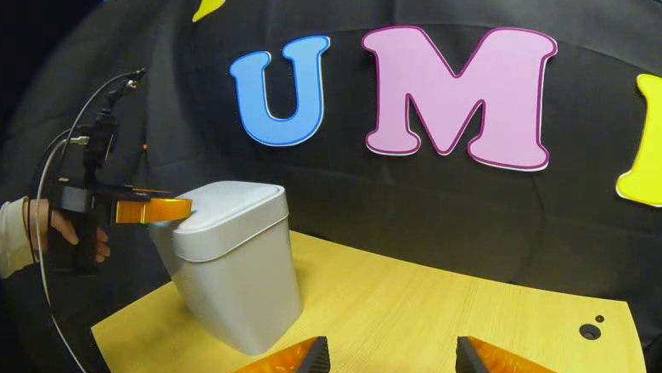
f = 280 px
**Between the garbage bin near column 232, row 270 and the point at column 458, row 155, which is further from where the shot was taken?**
The point at column 458, row 155

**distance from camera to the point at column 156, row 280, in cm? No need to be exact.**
81 cm

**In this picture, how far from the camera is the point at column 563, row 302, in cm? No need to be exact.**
42 cm

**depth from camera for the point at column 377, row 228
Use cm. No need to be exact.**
70 cm

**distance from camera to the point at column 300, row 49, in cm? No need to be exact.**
59 cm

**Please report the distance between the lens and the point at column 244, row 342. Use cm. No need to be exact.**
42 cm

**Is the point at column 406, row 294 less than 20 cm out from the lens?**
No

